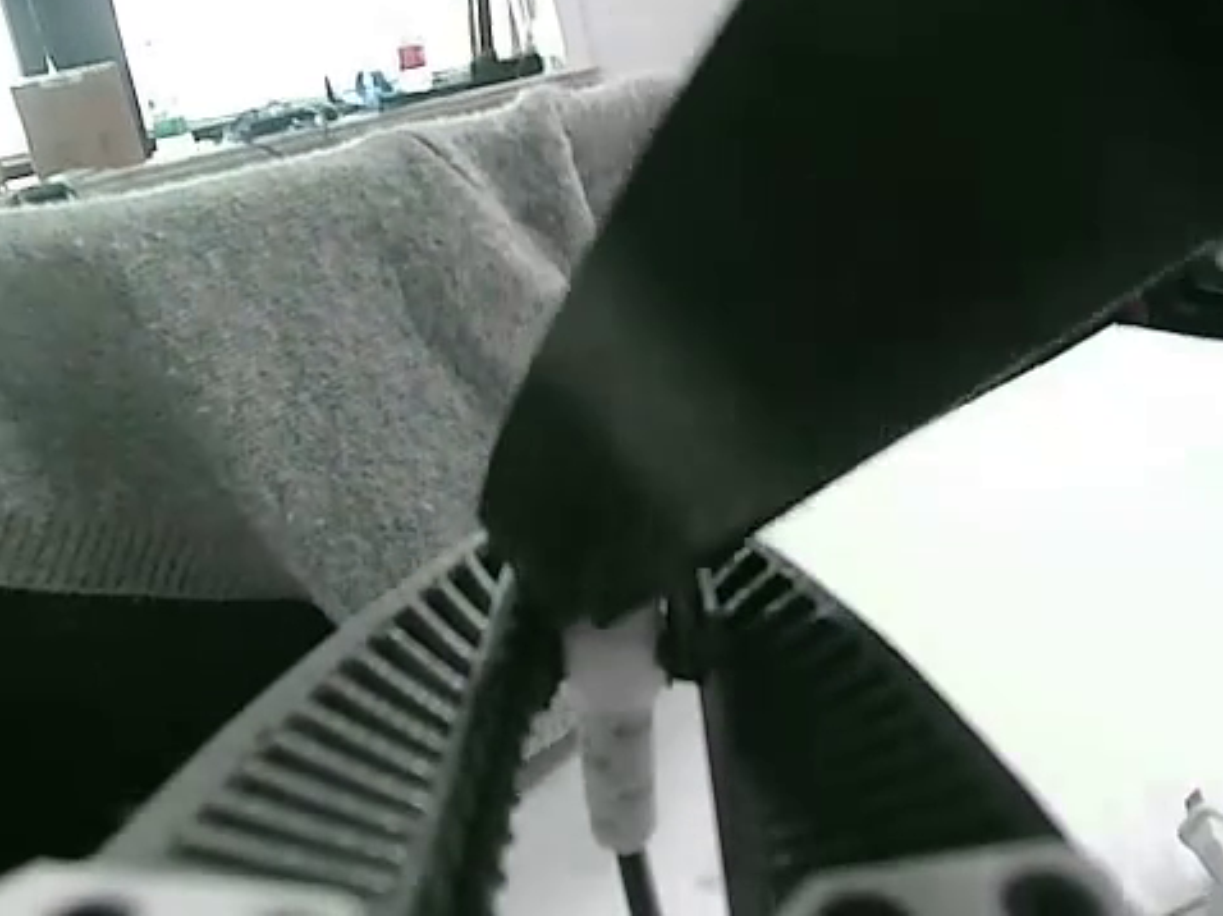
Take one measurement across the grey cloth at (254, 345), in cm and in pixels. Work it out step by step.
True span: about 14.2 cm
Opposite edges: (218, 178), (308, 593)
Span in the image = sqrt((308 - 218)^2 + (593 - 178)^2) = 425 px
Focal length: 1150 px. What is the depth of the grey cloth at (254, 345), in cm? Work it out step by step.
Depth = focal length * true span / span in the image = 1150 * 14.2 / 425 = 38.4 cm
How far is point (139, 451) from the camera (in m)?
0.38
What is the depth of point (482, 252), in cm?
40.7
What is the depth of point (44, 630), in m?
0.40
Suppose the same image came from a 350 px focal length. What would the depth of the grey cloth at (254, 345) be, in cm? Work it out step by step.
Depth = focal length * true span / span in the image = 350 * 14.2 / 425 = 11.7 cm
